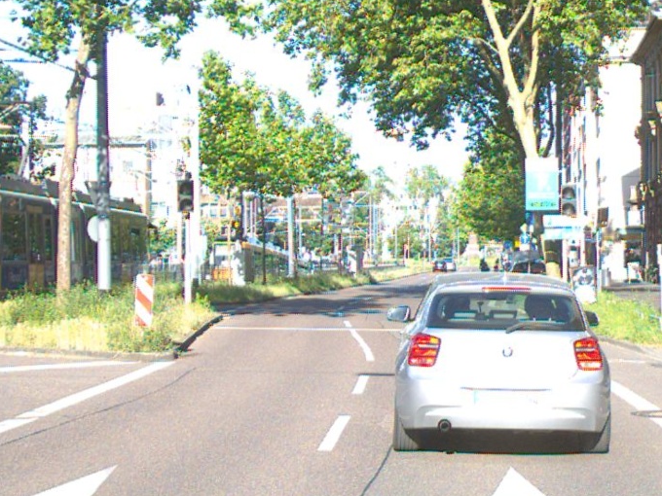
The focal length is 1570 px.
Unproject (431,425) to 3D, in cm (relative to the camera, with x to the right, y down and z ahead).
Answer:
(75, 127, 1183)

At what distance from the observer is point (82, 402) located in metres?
17.5

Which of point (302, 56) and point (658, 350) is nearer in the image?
point (658, 350)

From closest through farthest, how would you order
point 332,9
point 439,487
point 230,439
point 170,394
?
point 439,487 → point 230,439 → point 170,394 → point 332,9

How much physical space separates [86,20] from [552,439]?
2147 cm

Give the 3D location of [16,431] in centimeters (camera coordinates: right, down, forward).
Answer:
(-279, 156, 1455)

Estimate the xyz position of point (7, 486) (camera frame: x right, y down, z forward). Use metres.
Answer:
(-2.16, 1.54, 11.03)

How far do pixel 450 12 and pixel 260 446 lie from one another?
45.7m

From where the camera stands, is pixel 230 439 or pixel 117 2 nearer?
pixel 230 439

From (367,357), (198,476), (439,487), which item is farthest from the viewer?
(367,357)

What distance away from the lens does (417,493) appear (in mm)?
10460

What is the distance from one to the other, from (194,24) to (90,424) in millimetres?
18049

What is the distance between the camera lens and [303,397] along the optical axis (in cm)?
1807

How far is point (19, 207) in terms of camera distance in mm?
41166

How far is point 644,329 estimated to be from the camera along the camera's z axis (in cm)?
2847

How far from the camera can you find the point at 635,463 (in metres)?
11.9

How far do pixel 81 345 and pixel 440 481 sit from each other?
48.9 feet

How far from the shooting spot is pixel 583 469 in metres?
11.6

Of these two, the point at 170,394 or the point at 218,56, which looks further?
the point at 218,56

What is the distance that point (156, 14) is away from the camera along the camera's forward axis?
32.4 metres

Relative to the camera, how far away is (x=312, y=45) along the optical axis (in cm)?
4948

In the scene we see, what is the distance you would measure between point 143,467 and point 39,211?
104ft

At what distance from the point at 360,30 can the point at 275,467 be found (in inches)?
1803
